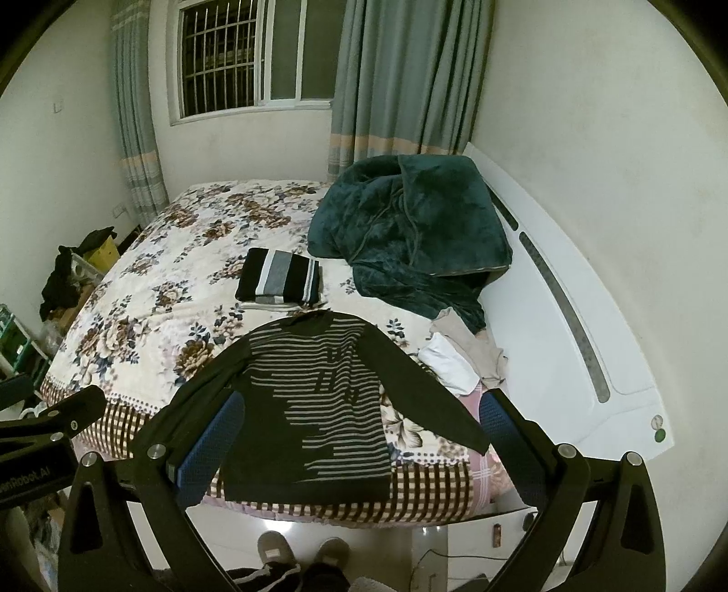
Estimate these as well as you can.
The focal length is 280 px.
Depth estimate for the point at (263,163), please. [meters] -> About 1.741 meters from the camera.
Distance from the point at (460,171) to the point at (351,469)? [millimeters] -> Straight line: 1171 millimeters.
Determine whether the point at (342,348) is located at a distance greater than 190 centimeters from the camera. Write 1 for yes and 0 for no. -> 0
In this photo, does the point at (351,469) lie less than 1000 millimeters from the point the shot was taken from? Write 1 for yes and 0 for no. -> 1
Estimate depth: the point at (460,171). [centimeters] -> Its depth is about 106.2 centimeters.
